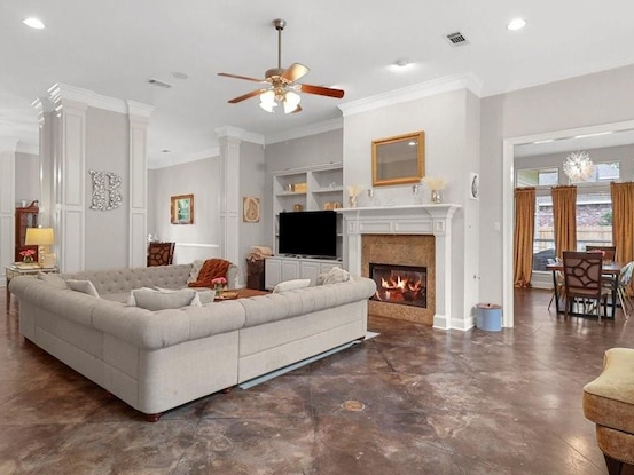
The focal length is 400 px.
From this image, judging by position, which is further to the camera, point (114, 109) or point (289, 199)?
point (289, 199)

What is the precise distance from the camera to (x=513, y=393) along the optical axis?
10.2 feet

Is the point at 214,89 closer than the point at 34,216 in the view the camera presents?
Yes

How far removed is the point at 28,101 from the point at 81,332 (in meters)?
4.74

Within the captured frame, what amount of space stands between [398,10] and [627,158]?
23.5 feet

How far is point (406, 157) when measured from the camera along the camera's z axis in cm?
551

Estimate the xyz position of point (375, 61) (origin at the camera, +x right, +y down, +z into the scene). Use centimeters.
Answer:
(68, -205, 457)

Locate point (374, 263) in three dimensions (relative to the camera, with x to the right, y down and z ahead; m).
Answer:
(0.86, 0.39, 5.89)

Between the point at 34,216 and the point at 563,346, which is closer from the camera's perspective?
the point at 563,346

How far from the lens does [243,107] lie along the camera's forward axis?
6405 mm

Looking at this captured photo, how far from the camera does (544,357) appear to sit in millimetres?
3984

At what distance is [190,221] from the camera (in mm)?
10110

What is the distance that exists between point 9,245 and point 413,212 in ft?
29.2

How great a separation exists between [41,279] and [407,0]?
4509mm

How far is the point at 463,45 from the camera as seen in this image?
414cm

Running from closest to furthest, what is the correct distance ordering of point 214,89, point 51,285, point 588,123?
point 51,285, point 588,123, point 214,89

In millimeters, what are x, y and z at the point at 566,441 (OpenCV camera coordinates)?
(1537, 1252, 2402)

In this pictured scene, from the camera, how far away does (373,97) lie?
5.71m

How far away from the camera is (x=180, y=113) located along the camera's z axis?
675 centimetres

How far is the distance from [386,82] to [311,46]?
4.64ft

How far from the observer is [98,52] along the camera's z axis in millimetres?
4402

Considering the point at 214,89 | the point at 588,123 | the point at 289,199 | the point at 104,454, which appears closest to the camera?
the point at 104,454

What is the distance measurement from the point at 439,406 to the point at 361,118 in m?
4.37
